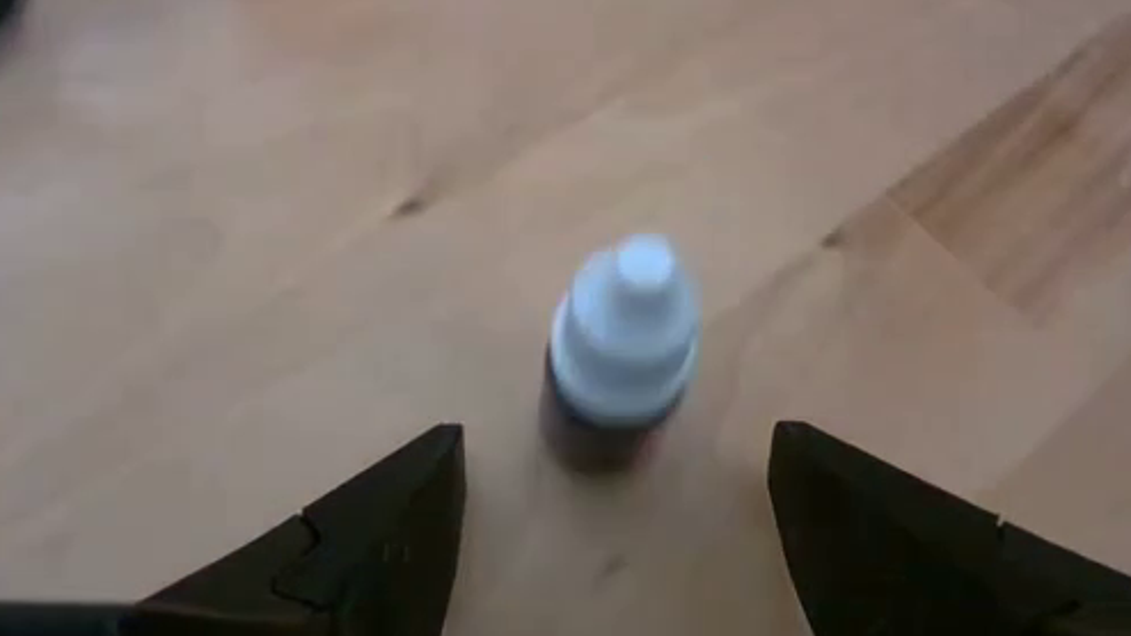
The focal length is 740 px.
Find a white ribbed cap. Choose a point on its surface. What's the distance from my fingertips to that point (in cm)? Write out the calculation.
Where the fingertips would meet: at (595, 453), depth ≈ 11.0 cm
White ribbed cap: at (623, 328), depth ≈ 9.2 cm
Forward = object depth - fingertip depth = 9.2 - 11.0 = -1.8 cm
Right of the fingertips ≈ 0.2 cm
Down from the fingertips ≈ -1.8 cm
Total distance = sqrt(forward^2 + right^2 + down^2) = sqrt((-1.8)^2 + 0.2^2 + (-1.8)^2) = 2.6 cm
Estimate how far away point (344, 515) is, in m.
0.072
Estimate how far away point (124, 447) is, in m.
0.115
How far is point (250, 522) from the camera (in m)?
0.111
